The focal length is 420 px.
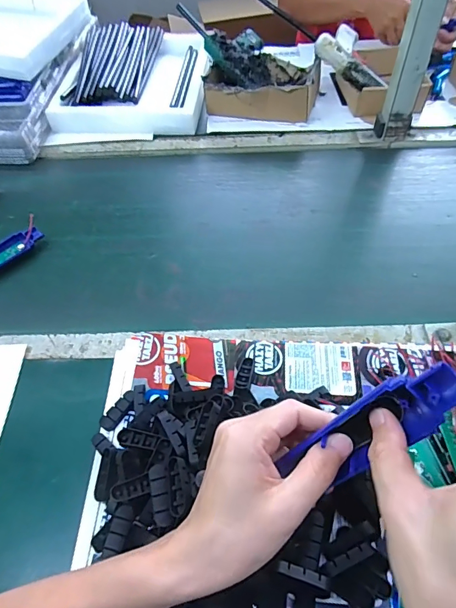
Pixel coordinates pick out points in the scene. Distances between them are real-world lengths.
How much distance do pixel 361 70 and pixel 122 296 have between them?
647 millimetres

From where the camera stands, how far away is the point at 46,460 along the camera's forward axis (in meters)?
0.441

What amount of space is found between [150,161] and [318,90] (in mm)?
405

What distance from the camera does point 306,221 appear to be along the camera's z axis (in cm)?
67.7

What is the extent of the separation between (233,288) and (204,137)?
378 mm

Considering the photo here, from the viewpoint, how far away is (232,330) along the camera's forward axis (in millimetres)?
543

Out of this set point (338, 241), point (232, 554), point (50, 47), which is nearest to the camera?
point (232, 554)

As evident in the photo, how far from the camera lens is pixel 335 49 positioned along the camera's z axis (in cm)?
81.7

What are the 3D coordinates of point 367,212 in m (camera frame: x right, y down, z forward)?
(0.228, -0.150, 0.691)

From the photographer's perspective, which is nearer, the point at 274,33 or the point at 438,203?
the point at 438,203

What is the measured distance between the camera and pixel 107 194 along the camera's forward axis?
745 millimetres

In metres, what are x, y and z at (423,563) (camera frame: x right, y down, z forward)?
(0.095, 0.126, 0.205)

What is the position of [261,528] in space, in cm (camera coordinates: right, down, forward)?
(1.9, 13.1, 24.7)

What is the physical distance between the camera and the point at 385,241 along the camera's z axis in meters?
0.649

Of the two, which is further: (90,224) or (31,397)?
(90,224)

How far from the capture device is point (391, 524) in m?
0.221

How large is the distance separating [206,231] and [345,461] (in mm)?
467

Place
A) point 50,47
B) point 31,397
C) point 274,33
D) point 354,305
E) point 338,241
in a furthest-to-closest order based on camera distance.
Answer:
1. point 274,33
2. point 50,47
3. point 338,241
4. point 354,305
5. point 31,397

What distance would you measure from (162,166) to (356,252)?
0.397 m

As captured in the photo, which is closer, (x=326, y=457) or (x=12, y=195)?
(x=326, y=457)

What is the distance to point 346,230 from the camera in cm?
66.5

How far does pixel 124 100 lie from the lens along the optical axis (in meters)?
0.856

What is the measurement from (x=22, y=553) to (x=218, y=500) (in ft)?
0.826
